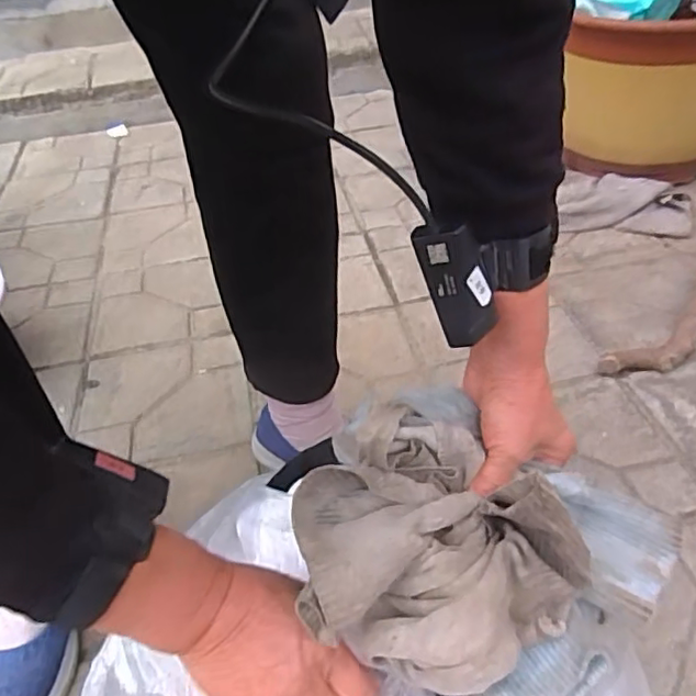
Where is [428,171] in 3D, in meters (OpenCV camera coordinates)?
(0.045, -0.099, 0.369)

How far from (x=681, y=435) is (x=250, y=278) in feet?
1.805

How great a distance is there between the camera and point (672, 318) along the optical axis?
0.948 meters

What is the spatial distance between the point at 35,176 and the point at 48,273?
459 millimetres

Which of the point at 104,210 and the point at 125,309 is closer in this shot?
the point at 125,309

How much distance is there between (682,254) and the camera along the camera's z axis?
1075mm

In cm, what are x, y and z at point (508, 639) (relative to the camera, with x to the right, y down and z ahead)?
(8.9, 16.2, 35.6)

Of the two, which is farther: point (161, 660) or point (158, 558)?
point (161, 660)

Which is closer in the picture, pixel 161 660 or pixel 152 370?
pixel 161 660

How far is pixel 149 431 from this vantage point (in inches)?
34.11

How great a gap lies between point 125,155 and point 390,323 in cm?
92.5

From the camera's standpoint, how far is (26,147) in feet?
5.275

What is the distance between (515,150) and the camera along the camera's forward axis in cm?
34.4

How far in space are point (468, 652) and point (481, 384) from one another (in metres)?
0.170

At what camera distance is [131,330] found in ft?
3.414

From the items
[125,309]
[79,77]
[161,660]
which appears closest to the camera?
[161,660]

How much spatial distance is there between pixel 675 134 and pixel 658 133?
3.1 centimetres

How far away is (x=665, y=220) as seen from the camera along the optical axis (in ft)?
3.844

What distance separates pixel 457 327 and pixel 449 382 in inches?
21.48

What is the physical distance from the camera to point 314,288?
63.6cm

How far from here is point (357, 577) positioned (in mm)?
338

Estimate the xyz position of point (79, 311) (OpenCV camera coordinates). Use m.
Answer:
(-0.442, -0.060, 1.081)

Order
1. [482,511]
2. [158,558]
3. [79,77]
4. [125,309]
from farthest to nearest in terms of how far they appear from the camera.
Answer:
[79,77] > [125,309] > [482,511] > [158,558]
